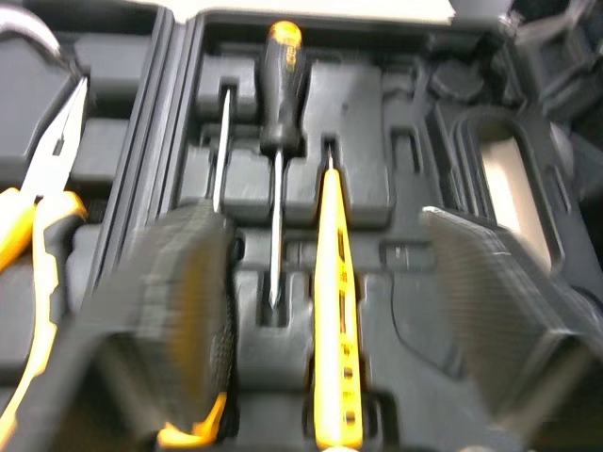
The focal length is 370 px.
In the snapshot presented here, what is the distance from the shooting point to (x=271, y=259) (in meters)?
0.142

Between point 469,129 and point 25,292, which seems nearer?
point 25,292

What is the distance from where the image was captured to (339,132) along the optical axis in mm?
175

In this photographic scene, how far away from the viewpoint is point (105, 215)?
14.1 cm

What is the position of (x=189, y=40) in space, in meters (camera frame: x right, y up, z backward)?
(-0.059, 0.097, -0.194)

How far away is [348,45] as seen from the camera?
0.683 ft

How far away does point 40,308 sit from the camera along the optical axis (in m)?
0.125

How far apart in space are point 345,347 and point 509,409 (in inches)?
2.57

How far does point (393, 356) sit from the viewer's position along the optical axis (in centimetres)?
12.8

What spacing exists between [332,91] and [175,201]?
95 millimetres

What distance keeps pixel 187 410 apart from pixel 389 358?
8.0cm

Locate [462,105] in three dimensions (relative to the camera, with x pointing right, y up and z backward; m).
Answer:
(0.083, 0.062, -0.192)

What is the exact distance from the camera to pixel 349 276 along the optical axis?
0.465 feet

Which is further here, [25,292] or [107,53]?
[107,53]

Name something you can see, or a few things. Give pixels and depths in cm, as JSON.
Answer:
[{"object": "black-handled screwdriver", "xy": [282, 94], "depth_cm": 17.8}]

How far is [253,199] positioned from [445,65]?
0.137m

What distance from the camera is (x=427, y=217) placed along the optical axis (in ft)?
0.331
